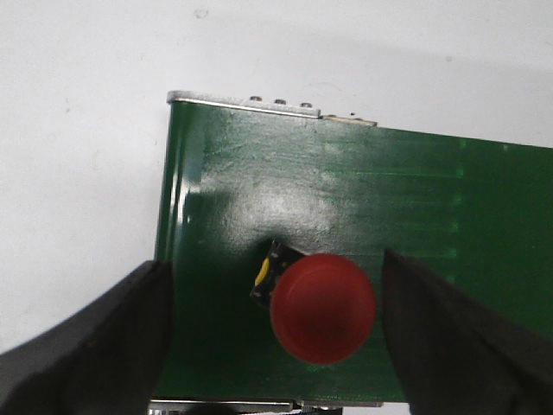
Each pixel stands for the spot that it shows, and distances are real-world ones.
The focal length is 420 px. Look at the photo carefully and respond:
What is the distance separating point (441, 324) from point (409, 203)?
15.0 centimetres

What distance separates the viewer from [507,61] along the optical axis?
1.031ft

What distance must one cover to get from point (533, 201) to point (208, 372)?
0.201m

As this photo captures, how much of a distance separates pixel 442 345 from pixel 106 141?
0.805ft

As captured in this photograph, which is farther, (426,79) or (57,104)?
(426,79)

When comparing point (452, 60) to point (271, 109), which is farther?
point (452, 60)

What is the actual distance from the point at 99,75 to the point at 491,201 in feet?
0.823

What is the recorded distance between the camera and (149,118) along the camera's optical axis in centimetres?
28.0

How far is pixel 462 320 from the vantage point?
8.3 centimetres

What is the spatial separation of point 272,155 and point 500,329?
0.158m

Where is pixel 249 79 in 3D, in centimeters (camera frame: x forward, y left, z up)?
(28.8, 1.9, 7.4)

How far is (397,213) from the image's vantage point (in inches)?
9.14

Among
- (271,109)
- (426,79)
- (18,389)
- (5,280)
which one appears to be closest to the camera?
(18,389)

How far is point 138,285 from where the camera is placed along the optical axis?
9.9 cm

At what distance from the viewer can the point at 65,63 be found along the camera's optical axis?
274mm

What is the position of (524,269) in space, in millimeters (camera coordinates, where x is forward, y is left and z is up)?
(241, -139, -46)

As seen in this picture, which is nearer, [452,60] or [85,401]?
[85,401]

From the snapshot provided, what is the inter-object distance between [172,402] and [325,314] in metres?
0.110

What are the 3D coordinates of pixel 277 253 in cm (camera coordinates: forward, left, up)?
(22.1, 0.0, -3.4)

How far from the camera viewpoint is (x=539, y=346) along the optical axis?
0.236ft

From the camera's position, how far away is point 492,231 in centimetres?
23.9

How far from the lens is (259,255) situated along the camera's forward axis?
0.222 metres

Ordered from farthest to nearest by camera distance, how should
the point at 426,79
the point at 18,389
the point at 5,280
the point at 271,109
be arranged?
the point at 426,79 → the point at 5,280 → the point at 271,109 → the point at 18,389
